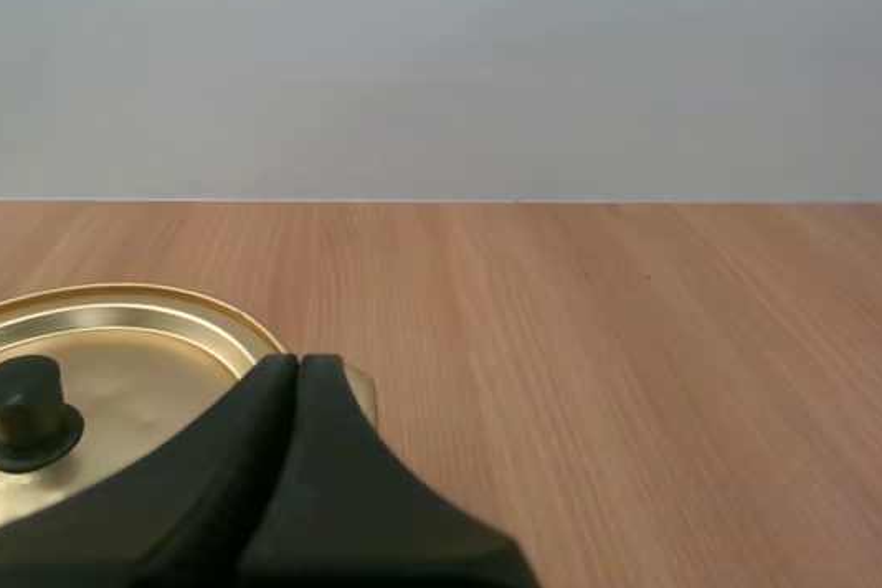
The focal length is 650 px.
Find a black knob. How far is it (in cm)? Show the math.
Pixel: (35, 425)
Endpoints: (4, 362), (45, 464)
Apparent size = sqrt((45 - 4)**2 + (464 - 362)**2) = 110 px
Physical size ~ 3.2 cm
Depth = focal length * physical size / apparent size = 650 * 3.2 / 110 = 18.9 cm
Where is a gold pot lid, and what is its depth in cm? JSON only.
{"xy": [149, 355], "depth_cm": 24.2}
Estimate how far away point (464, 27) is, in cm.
44.1
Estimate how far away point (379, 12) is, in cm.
43.6
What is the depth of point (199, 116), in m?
0.472
